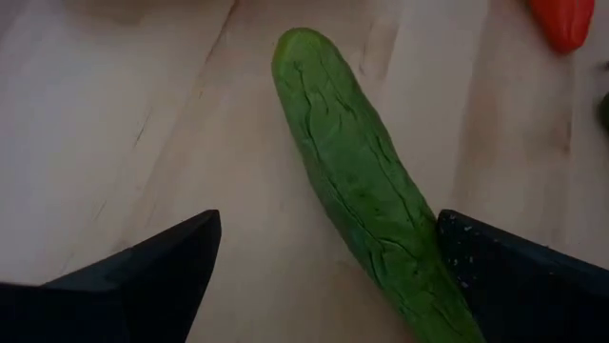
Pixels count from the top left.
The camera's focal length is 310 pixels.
Prompt: Tell me the distance between the camera and the green cucumber near (352, 181). (in cm) Roughly is fine.
Response: 10

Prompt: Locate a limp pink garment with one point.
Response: no limp pink garment in this image

Prompt: So how far away from us is the spot at (462, 30) in this picture (cm)? Roughly is fine.
Response: 14

Prompt: Distance of the spot at (208, 193) from the lens (cm)? Roughly is fine.
Response: 13

